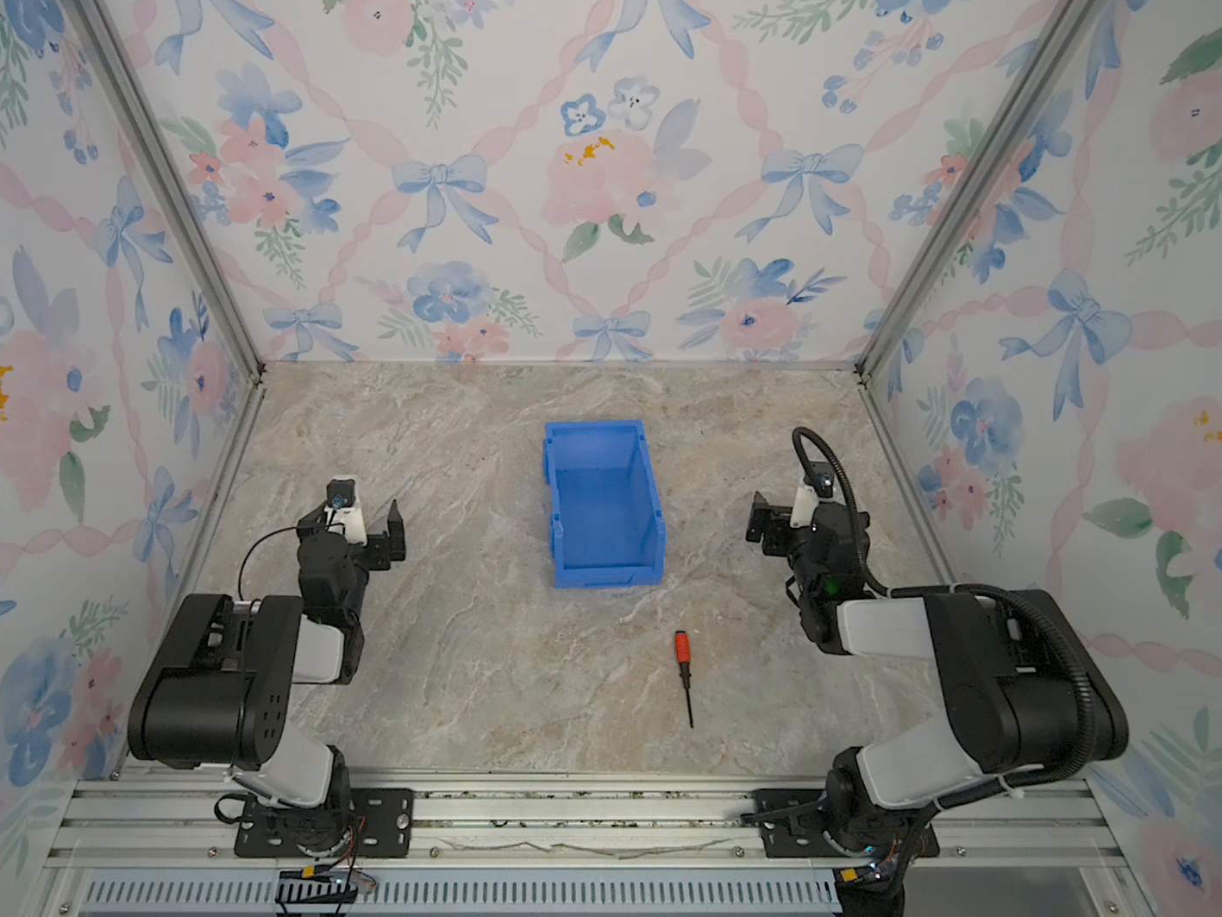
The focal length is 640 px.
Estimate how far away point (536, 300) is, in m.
1.149
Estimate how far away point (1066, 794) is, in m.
0.791
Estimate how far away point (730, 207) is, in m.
1.011
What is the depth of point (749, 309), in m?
1.162
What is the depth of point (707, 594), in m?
0.941
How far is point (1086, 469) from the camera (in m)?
0.780
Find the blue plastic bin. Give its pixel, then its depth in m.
(605, 518), 1.014 m
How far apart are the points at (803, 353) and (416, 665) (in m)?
0.910
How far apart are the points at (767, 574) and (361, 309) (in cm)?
81.3
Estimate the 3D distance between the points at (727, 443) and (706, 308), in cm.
25.0
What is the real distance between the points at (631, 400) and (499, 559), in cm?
39.3
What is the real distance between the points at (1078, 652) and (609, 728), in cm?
50.9
